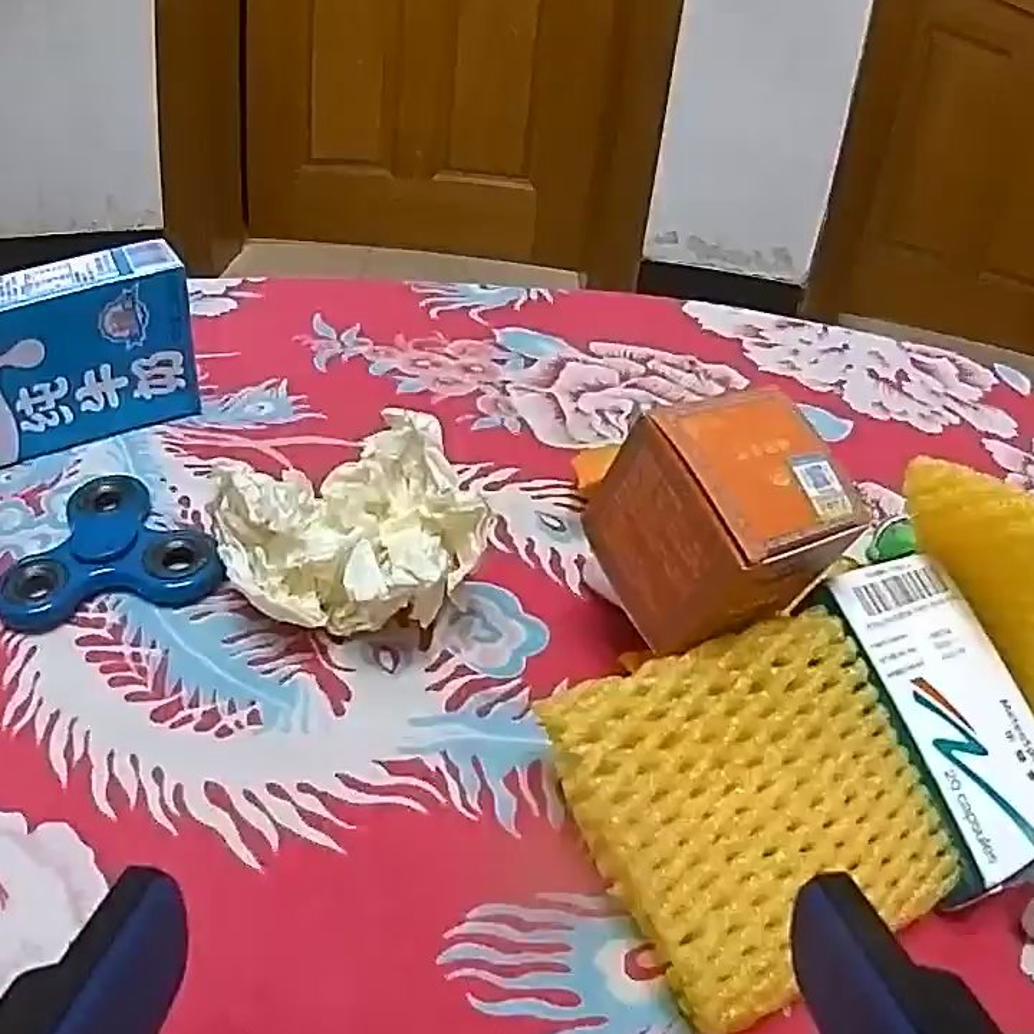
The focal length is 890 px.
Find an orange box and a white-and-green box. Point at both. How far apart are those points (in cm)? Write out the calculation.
Orange box: at (723, 519), depth ≈ 18.1 cm
White-and-green box: at (960, 727), depth ≈ 19.9 cm
Gap across the image ≈ 8.3 cm
Depth gap = 19.9 - 18.1 = 1.8 cm
Straight-line distance = √(gap across the image² + depth gap²) = √(8.3² + 1.8²) = 8.5 cm
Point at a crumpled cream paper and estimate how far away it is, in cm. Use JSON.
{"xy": [356, 540], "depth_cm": 22.6}
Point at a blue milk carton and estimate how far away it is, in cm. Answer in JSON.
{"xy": [55, 375], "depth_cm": 28.5}
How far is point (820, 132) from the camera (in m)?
1.432
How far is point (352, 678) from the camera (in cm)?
23.7
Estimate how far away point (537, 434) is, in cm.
33.4
